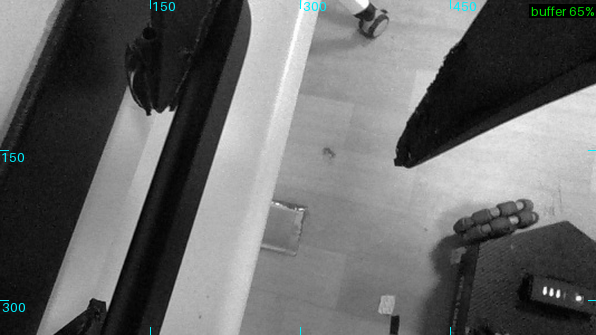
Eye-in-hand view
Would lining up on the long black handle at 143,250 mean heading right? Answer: Nope
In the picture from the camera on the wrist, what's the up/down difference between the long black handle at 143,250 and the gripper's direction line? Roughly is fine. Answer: Up 2 centimeters
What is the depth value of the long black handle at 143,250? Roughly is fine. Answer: 9 centimeters
